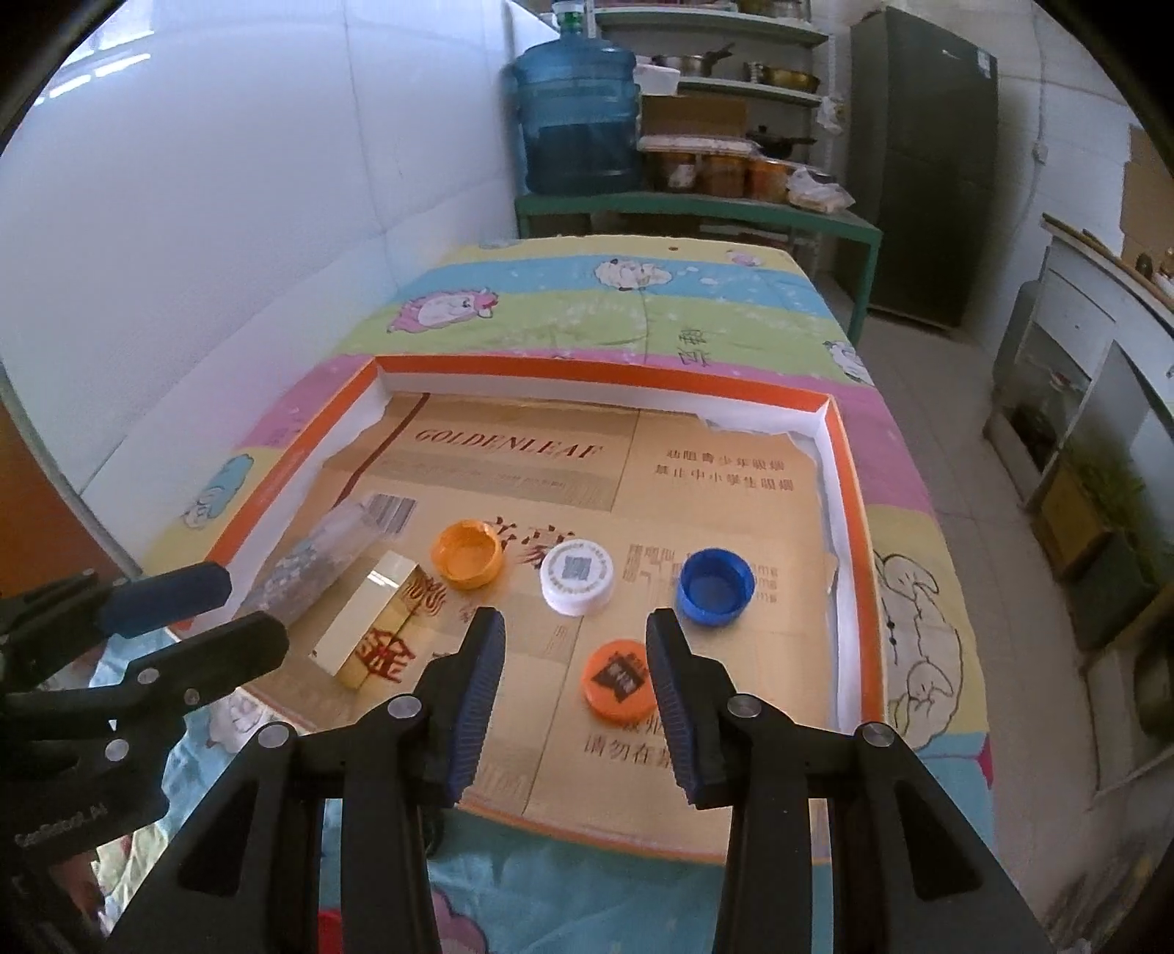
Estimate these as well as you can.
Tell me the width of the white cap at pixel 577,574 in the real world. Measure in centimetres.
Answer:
2.9 cm
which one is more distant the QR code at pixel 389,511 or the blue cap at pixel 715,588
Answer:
the QR code
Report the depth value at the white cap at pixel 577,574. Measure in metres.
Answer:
0.176 m
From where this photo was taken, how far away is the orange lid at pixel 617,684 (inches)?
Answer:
5.7 in
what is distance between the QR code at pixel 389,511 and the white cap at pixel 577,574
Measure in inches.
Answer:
4.3 in
